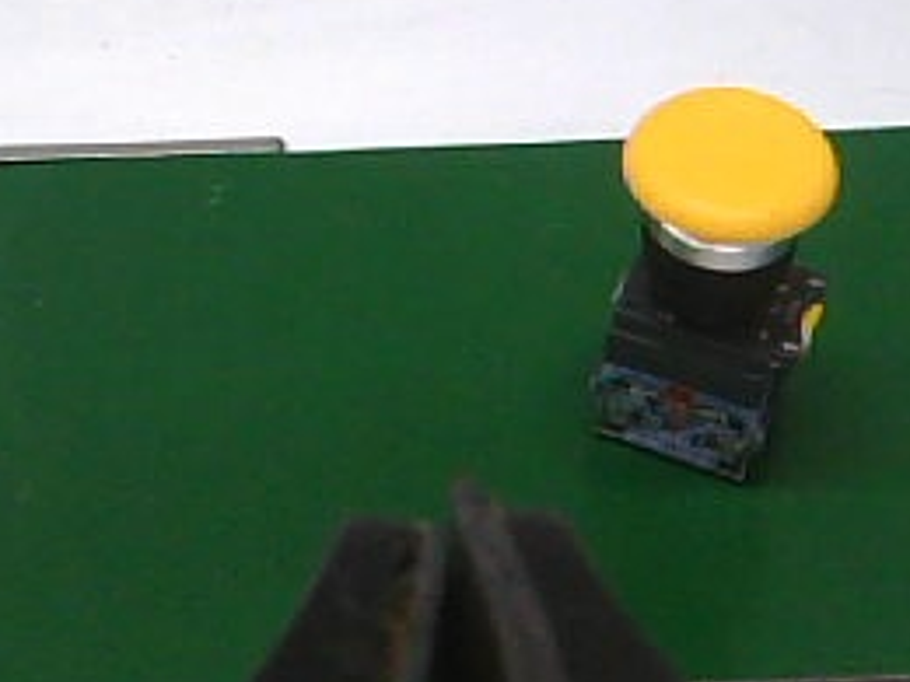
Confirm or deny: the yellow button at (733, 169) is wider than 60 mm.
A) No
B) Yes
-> A
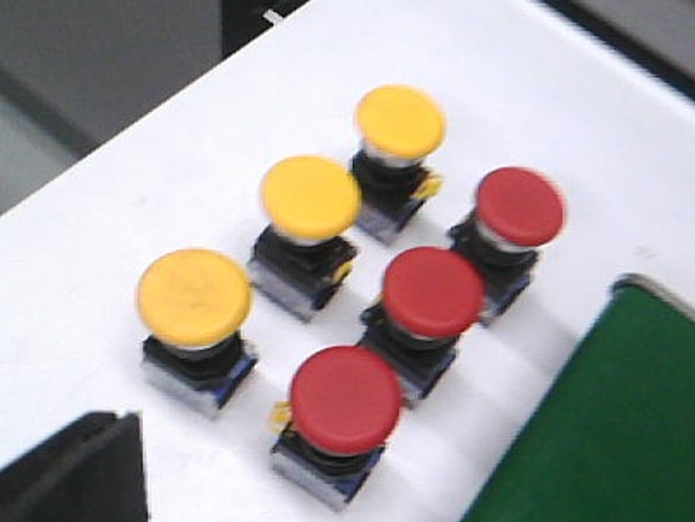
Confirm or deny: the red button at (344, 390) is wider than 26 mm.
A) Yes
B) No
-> A
